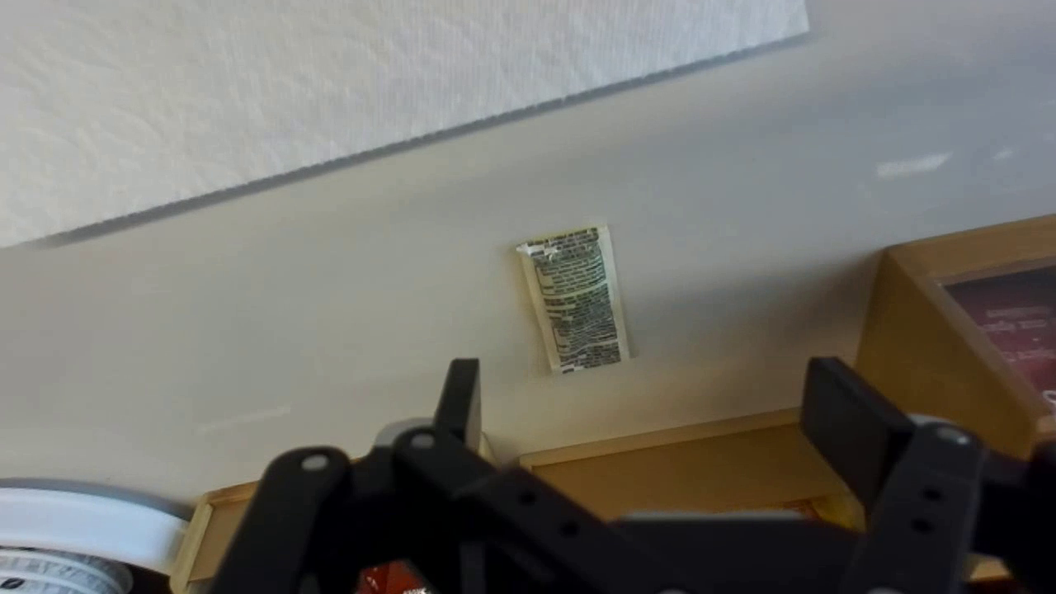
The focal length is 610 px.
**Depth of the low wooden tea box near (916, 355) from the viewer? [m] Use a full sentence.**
The low wooden tea box near (916, 355) lies at roughly 0.243 m from the camera.

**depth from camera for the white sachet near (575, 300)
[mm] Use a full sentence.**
The range from the camera to the white sachet near (575, 300) is 258 mm.

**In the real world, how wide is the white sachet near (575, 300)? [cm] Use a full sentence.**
The breadth of the white sachet near (575, 300) is about 3.6 cm.

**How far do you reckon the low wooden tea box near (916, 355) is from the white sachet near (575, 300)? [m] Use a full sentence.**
The distance separating the low wooden tea box near (916, 355) and the white sachet near (575, 300) is roughly 0.138 m.

